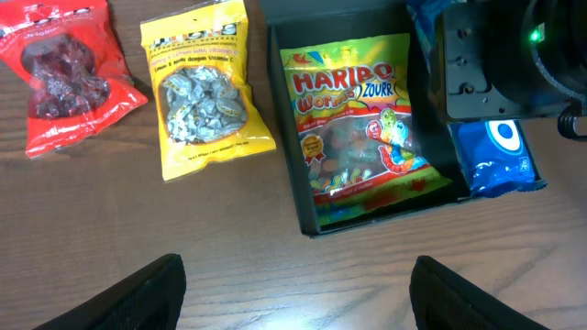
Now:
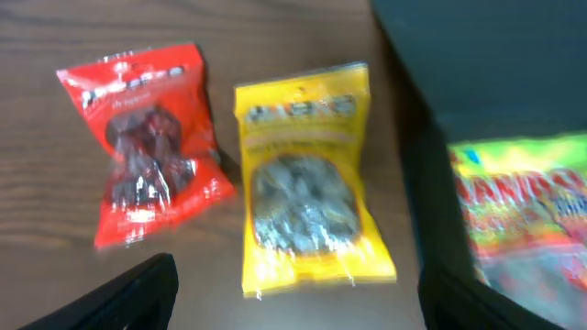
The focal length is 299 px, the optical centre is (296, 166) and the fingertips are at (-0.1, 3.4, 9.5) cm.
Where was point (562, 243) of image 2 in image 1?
[367, 114]
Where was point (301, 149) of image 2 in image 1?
[197, 63]
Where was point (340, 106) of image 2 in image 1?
[226, 30]
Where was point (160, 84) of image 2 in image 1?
[68, 20]
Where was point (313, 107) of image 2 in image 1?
[204, 32]
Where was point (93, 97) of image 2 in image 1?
[3, 34]
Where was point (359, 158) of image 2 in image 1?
[244, 67]
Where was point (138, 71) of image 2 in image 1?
[46, 12]
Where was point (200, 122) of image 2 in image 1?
[111, 52]
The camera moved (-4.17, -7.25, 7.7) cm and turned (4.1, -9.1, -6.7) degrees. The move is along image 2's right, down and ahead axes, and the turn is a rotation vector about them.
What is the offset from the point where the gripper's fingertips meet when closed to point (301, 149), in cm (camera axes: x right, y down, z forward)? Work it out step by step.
Same point in image 1: (197, 63)
Lens distortion: small
Corrected for the turn = (197, 63) rotated by (-4.1, 9.1, 6.7) degrees = (260, 82)
Shift in y = 82 - 149 = -67 px
Pixels from centre = 82 - 166 = -84 px
Depth = (focal length · move down - pixels from centre · move ahead) / shift = (299 · (-7.25) - (-84) · 7.7) / (-67) = (-2167.75 - (-646.8)) / (-67) = -1520.95 / (-67) = 22.7 cm
Right of the camera = (x - centre x) · depth / focal length = (301 - 296) · 22.7 / 299 = 0.4 cm
Down from the camera = (y - centre y) · depth / focal length = (149 - 166) · 22.7 / 299 = -1.3 cm
From the fingertips = (right, down, depth) - fingertips = (0.4, -1.3, 22.7) - (-0.1, 3.4, 9.5) = (0.5, -4.7, 13.2) cm
Would the fingertips close on that exact spot? no
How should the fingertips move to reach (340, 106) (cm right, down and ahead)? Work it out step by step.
Same point in image 1: (226, 30)
Lens distortion: small
Corrected for the turn = (226, 30) rotated by (-4.1, 9.1, 6.7) degrees = (290, 53)
Shift in y = 53 - 106 = -53 px
Pixels from centre = 53 - 166 = -113 px
Depth = (focal length · move down - pixels from centre · move ahead) / shift = (299 · (-7.25) - (-113) · 7.7) / (-53) = (-2167.75 - (-870.1)) / (-53) = -1297.65 / (-53) = 24.5 cm
Right of the camera = (x - centre x) · depth / focal length = (340 - 296) · 24.5 / 299 = 3.6 cm
Down from the camera = (y - centre y) · depth / focal length = (106 - 166) · 24.5 / 299 = -4.9 cm
From the fingertips = (right, down, depth) - fingertips = (3.6, -4.9, 24.5) - (-0.1, 3.4, 9.5) = (3.7, -8.3, 15.0) cm
Would the fingertips close on that exact spot? no
